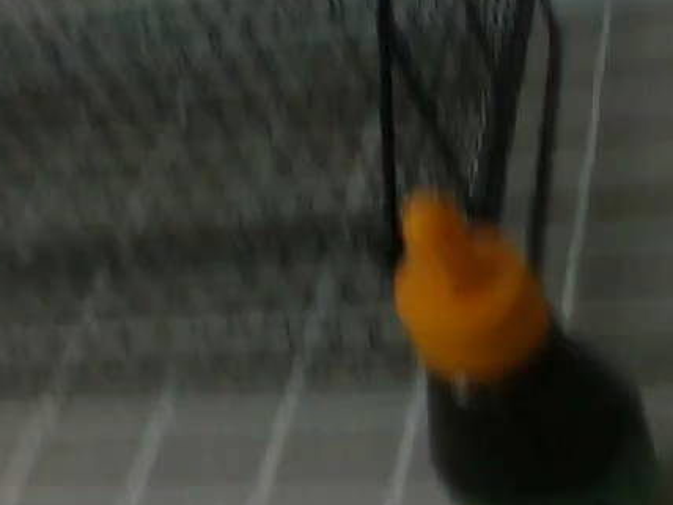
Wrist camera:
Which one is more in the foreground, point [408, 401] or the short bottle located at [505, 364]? the short bottle located at [505, 364]
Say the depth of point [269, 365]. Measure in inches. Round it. 21 in
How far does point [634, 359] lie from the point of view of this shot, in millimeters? 482 mm
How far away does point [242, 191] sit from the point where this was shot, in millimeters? 594 mm
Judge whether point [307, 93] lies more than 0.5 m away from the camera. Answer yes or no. yes
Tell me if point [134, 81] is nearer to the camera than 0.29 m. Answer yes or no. no
